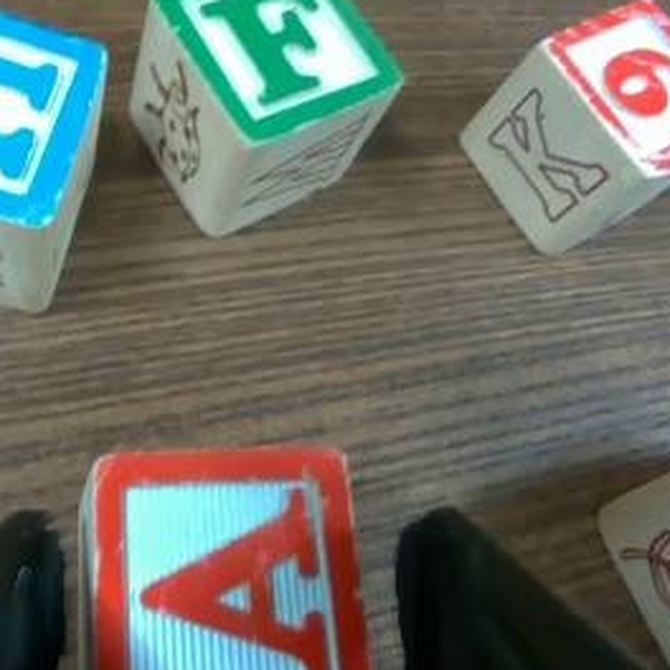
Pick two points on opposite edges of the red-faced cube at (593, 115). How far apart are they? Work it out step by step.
True size: about 3.1 cm
Opposite edges: (541, 43), (651, 195)
Apparent size = sqrt((651 - 541)^2 + (195 - 43)^2) = 188 px
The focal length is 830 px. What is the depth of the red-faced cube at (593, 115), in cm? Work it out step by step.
Distance = focal length * true size / apparent size = 830 * 3.1 / 188 = 13.7 cm
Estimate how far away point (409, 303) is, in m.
0.147
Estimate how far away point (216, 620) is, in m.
0.084
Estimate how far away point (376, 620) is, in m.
0.122
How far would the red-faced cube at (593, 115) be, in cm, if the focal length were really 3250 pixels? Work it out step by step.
Distance = focal length * true size / apparent size = 3250 * 3.1 / 188 = 53.6 cm
